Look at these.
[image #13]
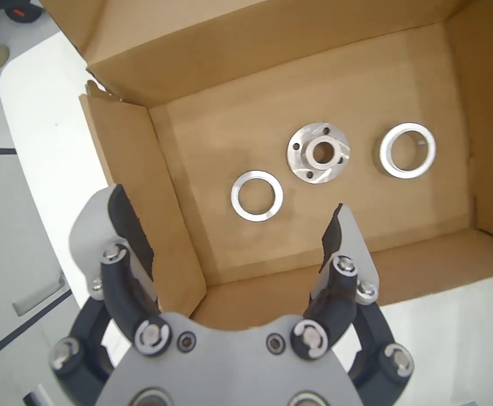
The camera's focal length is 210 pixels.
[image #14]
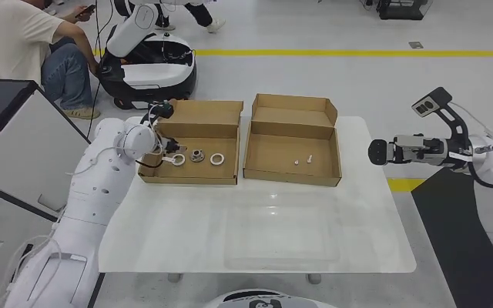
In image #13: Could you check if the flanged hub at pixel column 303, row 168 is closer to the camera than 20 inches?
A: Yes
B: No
A
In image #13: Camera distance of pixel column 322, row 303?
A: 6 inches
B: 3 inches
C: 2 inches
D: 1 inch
B
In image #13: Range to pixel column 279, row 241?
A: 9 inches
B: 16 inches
A
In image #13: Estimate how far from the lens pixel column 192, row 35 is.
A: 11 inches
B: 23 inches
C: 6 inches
C
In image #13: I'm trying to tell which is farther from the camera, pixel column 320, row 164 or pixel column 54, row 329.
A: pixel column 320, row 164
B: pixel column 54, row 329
B
